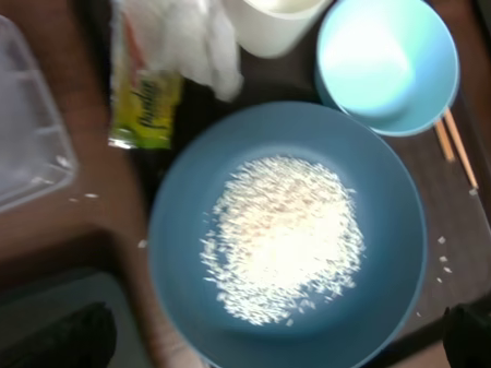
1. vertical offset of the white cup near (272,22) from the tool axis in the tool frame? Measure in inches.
up by 3
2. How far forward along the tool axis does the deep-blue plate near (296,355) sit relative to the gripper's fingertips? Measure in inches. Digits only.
5
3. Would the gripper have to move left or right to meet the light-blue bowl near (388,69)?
right
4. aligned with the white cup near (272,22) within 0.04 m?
Nope
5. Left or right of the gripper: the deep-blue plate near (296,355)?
right
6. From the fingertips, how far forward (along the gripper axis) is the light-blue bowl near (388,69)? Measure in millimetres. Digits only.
274
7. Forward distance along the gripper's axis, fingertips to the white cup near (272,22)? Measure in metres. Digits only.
0.19
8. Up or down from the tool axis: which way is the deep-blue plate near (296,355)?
down
